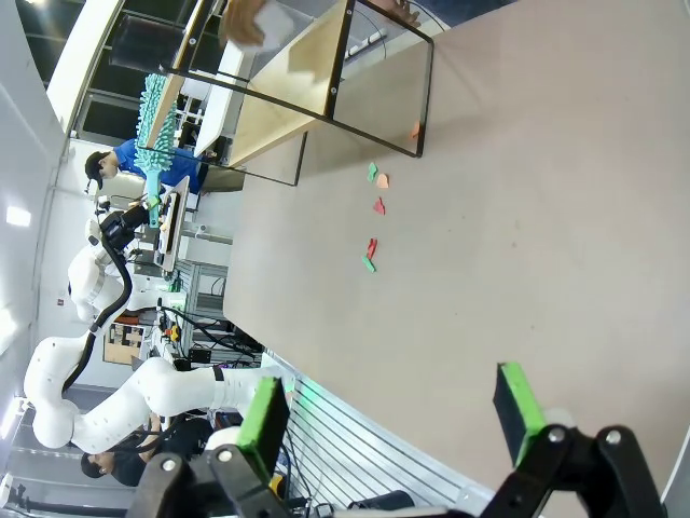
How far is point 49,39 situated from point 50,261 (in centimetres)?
286.4

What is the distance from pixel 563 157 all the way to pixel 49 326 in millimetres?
5677

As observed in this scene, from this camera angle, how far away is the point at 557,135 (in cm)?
34.6

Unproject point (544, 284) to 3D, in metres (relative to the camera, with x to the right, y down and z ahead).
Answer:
(0.202, 0.013, 0.349)

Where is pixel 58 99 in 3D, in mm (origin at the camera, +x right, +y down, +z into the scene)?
(-3379, -2061, 3561)

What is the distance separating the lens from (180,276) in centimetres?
242.3

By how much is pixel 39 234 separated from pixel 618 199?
5262 millimetres

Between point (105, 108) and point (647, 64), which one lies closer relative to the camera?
point (647, 64)

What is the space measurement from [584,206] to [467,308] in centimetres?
17.4

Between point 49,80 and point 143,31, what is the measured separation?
15.847 feet

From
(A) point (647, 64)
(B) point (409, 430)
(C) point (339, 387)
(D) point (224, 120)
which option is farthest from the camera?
(D) point (224, 120)

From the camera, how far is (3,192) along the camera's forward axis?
252.6 centimetres

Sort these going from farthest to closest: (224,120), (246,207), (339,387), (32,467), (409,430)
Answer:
(32,467)
(224,120)
(246,207)
(339,387)
(409,430)

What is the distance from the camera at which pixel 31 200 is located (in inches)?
130.36

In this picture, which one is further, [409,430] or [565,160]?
[409,430]

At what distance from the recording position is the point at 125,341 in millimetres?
2888

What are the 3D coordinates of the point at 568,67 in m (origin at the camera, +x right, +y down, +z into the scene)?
(0.247, -0.218, 0.332)

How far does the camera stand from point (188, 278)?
2292 mm

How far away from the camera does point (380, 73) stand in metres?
0.626

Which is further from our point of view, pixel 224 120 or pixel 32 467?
pixel 32 467

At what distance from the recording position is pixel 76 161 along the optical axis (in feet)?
13.355

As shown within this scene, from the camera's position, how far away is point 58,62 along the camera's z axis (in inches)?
134.80

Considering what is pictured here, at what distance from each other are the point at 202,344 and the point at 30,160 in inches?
110.16
